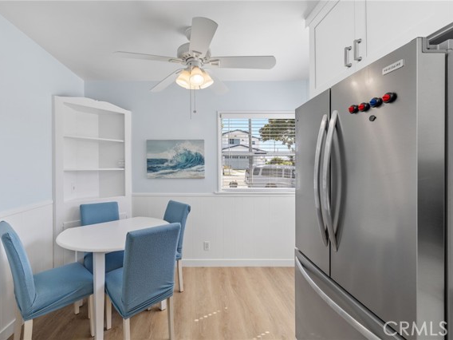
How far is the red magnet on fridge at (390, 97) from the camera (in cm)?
73.2
